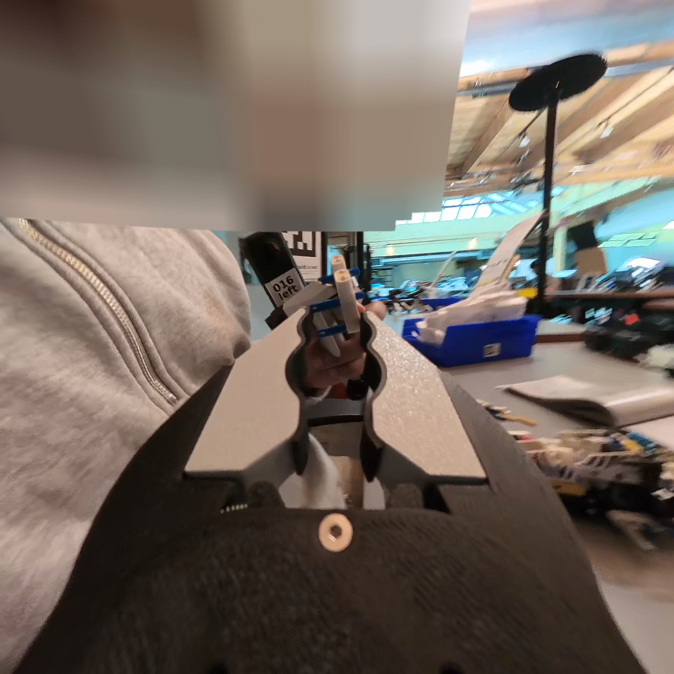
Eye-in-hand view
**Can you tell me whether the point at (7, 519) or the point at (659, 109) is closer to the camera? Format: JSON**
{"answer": "point at (7, 519)"}

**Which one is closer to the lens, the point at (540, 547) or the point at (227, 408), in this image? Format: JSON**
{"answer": "point at (540, 547)"}

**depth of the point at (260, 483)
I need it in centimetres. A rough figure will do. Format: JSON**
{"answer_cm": 6}

